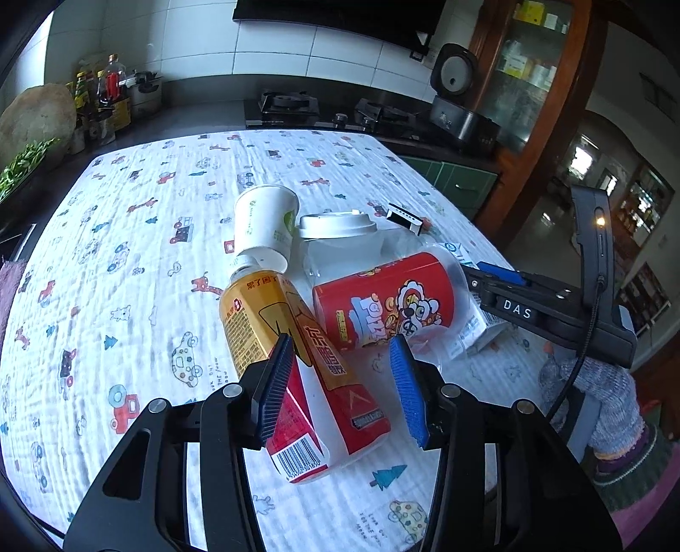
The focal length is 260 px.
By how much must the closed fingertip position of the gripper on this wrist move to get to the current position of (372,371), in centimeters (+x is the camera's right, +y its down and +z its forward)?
(2.6, 4.9, 8.4)

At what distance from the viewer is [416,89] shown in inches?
43.18

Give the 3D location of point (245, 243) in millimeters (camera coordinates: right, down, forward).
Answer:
(-86, -27, 221)

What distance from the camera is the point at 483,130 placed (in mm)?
858

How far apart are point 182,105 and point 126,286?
38.16 inches

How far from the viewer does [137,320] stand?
18.9cm

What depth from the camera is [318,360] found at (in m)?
0.143

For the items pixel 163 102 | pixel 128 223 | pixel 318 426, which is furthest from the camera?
pixel 163 102

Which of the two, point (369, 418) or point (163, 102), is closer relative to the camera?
point (369, 418)

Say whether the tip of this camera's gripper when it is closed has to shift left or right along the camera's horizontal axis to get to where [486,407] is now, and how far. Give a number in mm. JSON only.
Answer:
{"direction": "right", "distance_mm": 46}

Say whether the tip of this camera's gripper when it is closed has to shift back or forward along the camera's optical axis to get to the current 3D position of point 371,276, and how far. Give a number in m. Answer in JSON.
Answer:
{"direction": "forward", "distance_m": 0.071}

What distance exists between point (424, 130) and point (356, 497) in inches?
48.70

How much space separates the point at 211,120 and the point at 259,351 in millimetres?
775

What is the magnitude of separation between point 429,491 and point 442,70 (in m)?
1.356

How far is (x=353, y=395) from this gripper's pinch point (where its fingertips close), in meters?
0.037

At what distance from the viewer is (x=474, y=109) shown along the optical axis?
1085mm

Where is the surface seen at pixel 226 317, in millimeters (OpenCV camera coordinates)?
(-81, 31, 169)

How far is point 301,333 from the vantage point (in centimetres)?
15.3

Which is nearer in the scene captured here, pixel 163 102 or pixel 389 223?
pixel 389 223

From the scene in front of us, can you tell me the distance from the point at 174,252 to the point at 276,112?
0.704m

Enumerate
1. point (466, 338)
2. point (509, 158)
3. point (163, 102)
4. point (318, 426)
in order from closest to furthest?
1. point (318, 426)
2. point (466, 338)
3. point (163, 102)
4. point (509, 158)

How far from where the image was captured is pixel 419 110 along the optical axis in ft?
3.903

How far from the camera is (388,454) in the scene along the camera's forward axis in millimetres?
166

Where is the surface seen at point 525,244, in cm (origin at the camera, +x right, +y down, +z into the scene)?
(188.1, -30.0, 219.9)

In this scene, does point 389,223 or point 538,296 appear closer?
point 538,296

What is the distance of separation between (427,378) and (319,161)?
0.482 metres

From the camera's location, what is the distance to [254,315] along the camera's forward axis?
15.7 centimetres
